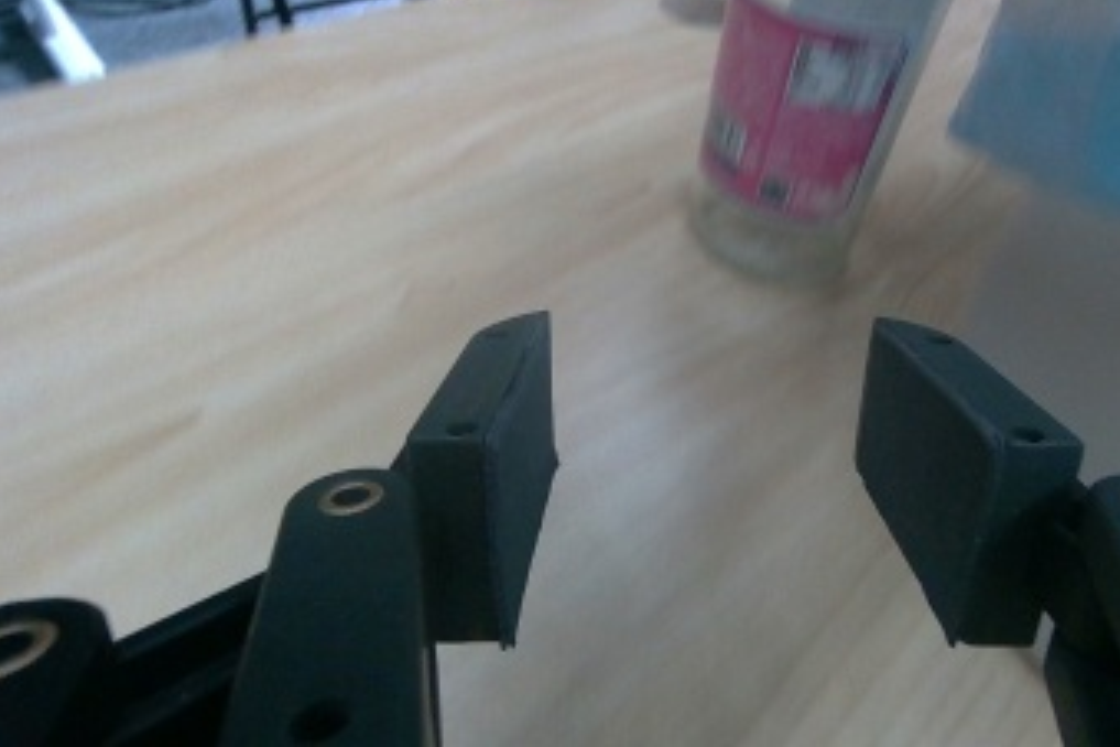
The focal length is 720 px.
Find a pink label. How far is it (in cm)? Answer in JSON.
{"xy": [807, 77], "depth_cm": 20.0}
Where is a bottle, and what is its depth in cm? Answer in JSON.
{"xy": [837, 14], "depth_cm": 18.9}
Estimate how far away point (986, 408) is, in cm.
8.1
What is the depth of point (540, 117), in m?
0.316
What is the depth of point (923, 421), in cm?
9.0
